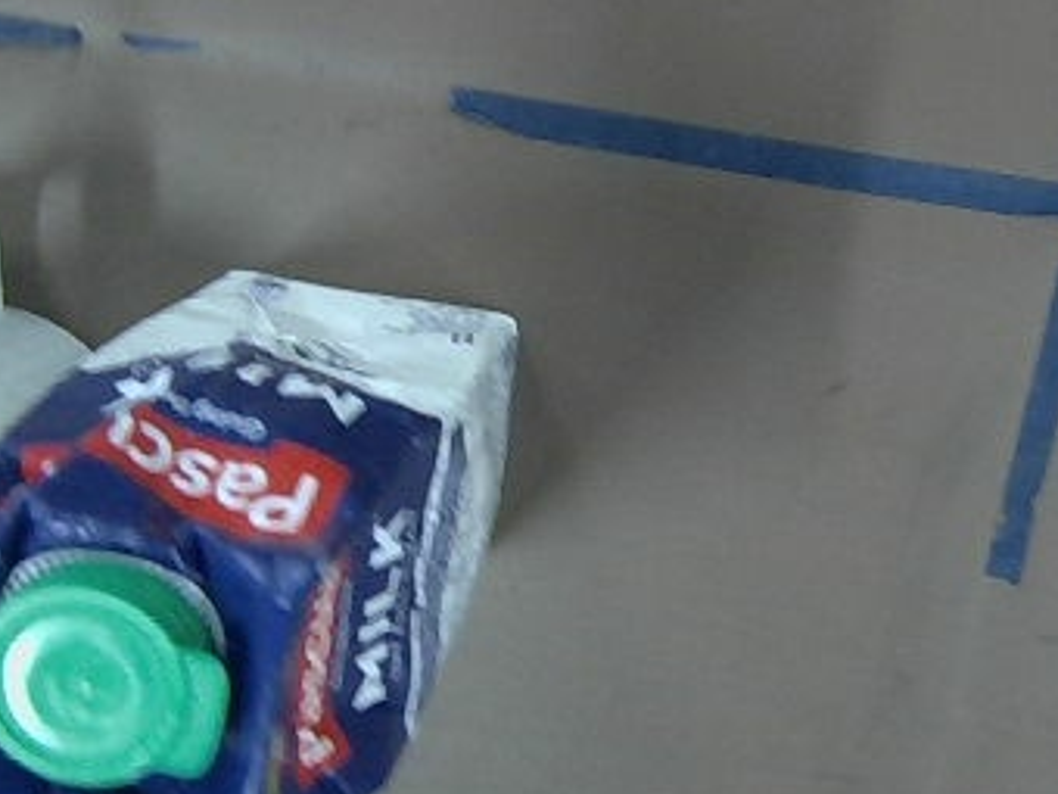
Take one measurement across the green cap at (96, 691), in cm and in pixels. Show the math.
True size ≈ 3.3 cm
Opposite edges: (96, 555), (96, 786)
Apparent size = 786 − 555 = 231 px
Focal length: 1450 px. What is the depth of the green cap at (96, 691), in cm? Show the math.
Distance from the camera = focal length × true size / apparent size = 1450 × 3.3 / 231 = 20.7 cm
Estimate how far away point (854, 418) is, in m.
0.38
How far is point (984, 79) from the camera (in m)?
0.36
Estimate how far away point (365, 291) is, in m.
0.37
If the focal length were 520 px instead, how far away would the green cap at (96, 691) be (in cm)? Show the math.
Distance from the camera = focal length × true size / apparent size = 520 × 3.3 / 231 = 7.4 cm
